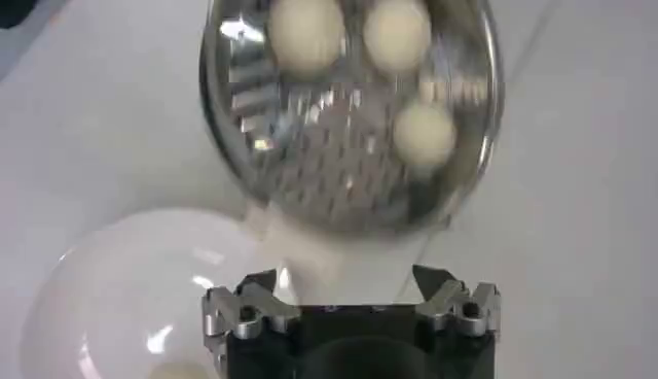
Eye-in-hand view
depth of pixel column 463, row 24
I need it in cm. 34.3
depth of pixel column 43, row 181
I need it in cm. 37.8
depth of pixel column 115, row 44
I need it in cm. 40.1
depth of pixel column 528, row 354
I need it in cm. 56.4
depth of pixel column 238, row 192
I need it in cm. 46.0
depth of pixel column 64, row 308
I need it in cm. 38.2
